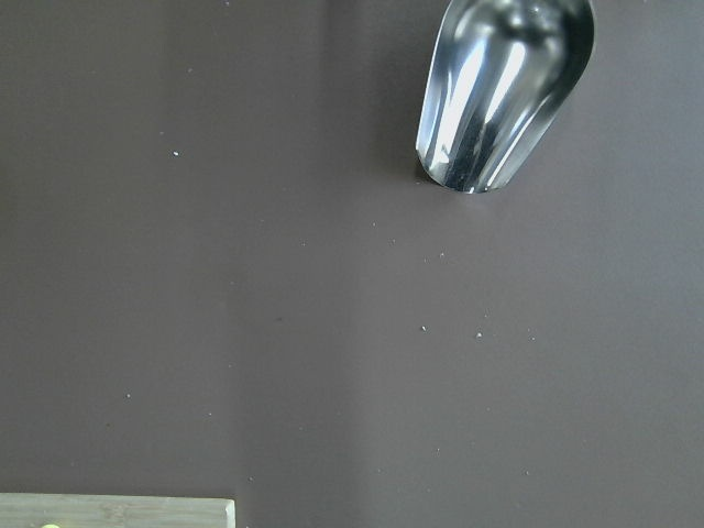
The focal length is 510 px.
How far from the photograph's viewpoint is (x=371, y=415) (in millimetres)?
373

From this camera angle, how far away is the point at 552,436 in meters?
0.361

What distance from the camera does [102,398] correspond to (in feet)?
1.280

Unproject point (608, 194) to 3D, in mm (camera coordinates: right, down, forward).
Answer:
(180, -48, 358)

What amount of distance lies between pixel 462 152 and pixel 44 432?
15.01 inches

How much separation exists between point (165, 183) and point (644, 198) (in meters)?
0.348

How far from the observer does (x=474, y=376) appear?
366 millimetres

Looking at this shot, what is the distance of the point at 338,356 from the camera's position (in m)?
0.375

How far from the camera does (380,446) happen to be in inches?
14.64

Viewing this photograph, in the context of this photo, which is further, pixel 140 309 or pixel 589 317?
pixel 140 309

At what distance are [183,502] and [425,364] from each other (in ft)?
0.687

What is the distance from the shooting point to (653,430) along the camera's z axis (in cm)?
35.5

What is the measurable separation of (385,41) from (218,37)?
4.96 inches

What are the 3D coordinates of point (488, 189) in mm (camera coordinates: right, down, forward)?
(96, -52, 362)

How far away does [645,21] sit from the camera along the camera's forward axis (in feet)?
1.169

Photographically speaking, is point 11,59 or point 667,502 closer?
point 667,502

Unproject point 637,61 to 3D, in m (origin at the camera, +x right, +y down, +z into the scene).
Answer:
(0.200, -0.142, 0.357)

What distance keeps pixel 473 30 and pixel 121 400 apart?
1.220ft

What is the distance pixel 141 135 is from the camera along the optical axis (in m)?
0.388

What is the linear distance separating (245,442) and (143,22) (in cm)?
32.8

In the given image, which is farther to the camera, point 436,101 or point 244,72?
point 244,72
